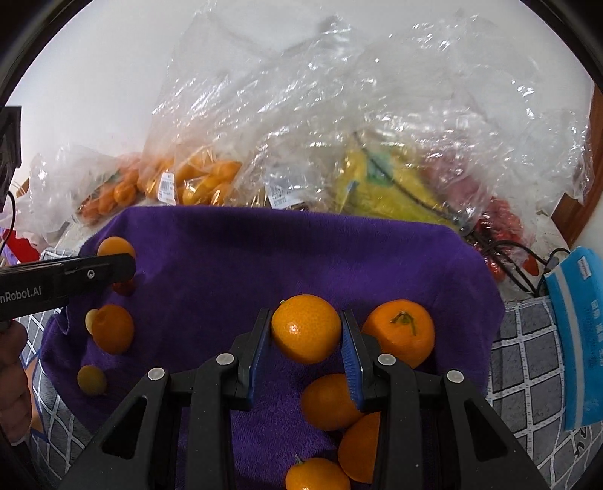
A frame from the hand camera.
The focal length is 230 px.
**In the robot's view, is the round orange at (306,325) narrower than 2.1 inches? Yes or no?**
yes

**What horizontal direction, left or right, takes the purple cloth at (208,266) to the large orange at (400,323) in this picture?**
right

**The round orange at (306,325) doesn't move, so does the purple cloth at (208,266) have to travel farther from the camera or closer to the camera to get to it?**
closer

**To get the large orange at (400,323) over to the round orange at (306,325), would it have to go right or left in the image?**
left

